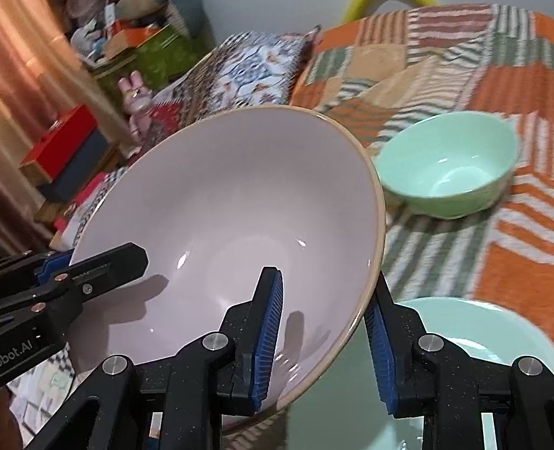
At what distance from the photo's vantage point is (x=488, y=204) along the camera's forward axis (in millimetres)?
247

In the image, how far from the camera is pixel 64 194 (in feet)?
2.82

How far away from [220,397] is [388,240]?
26.3cm

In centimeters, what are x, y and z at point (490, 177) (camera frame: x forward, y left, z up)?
(28.2, -21.2, 4.5)

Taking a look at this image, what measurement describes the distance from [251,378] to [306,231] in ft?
0.30

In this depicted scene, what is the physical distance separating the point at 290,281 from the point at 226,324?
0.07m

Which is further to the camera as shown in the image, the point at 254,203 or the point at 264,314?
the point at 254,203

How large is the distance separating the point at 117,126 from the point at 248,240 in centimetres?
166.2

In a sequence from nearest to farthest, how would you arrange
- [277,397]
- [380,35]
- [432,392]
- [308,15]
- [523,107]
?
1. [432,392]
2. [277,397]
3. [523,107]
4. [380,35]
5. [308,15]

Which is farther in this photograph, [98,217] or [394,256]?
[394,256]

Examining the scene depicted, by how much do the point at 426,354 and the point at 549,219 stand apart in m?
0.27

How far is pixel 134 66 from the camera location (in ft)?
4.25

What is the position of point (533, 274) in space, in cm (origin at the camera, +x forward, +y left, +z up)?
(21.5, -20.9, -4.6)

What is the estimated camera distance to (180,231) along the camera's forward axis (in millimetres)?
186

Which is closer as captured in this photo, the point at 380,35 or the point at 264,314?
the point at 264,314

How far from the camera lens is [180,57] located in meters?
1.42

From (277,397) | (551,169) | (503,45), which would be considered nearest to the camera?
(277,397)

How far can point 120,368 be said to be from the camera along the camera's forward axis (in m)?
0.07

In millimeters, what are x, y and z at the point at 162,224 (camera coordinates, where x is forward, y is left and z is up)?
(184, 65, 0)

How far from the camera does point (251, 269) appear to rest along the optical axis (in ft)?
0.56

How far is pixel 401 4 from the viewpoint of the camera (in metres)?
1.13

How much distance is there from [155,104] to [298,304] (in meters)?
0.93

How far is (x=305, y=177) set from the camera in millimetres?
153
